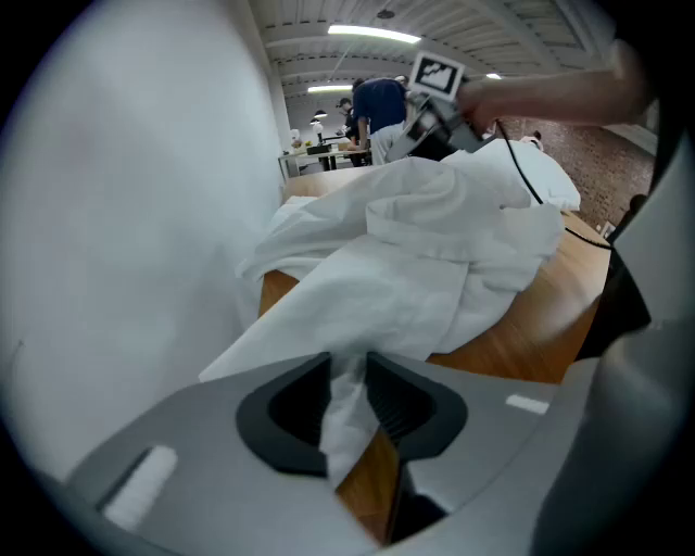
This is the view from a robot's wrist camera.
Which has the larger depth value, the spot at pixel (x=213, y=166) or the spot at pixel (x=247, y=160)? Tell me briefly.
The spot at pixel (x=247, y=160) is farther.

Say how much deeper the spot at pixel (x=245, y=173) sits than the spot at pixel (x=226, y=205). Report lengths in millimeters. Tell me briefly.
It's 338 millimetres farther away.

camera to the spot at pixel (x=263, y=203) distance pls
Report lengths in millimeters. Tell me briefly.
Somewhere near 1631 millimetres.

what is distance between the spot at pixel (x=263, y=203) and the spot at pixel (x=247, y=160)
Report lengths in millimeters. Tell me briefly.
Around 532 millimetres.

